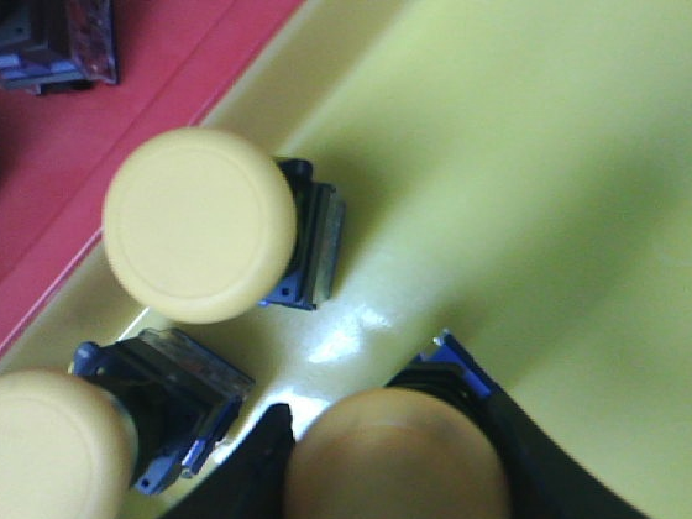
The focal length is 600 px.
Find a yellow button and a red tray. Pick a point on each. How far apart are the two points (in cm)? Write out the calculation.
Yellow button: pixel (397, 494), depth: about 8.9 cm
Red tray: pixel (141, 88), depth: about 19.6 cm
Gap across the image: about 12.4 cm
Depth gap = 19.6 - 8.9 = 10.7 cm
Distance = sqrt(gap across the image^2 + depth gap^2) = sqrt(12.4^2 + 10.7^2) = 16.4 cm
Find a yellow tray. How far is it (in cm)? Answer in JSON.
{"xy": [585, 184], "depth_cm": 18.1}
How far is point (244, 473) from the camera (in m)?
0.087
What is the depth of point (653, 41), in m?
0.180
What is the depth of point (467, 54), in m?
0.185
